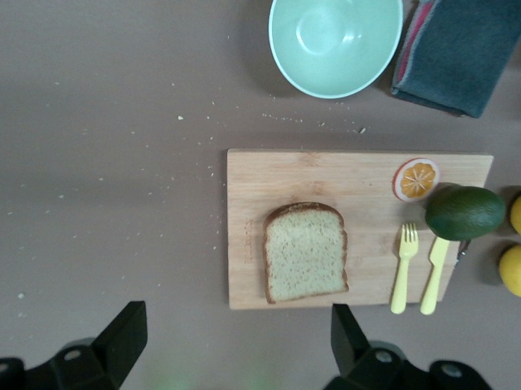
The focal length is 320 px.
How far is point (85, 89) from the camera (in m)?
0.329
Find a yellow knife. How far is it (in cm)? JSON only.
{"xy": [438, 252], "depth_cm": 44.1}
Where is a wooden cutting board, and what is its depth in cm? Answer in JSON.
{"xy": [352, 182], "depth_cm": 38.7}
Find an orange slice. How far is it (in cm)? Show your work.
Location: (417, 179)
Edges: (394, 179), (439, 179)
Size in pixels = 439 − 394 = 45 px
Physical size ≈ 5.8 cm
Depth = focal length × physical size ÷ size in pixels = 320 × 5.8 ÷ 45 = 41.2 cm
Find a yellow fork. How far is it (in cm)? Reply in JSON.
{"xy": [408, 252], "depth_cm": 42.7}
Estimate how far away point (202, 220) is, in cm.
40.7
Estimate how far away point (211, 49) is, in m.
0.323
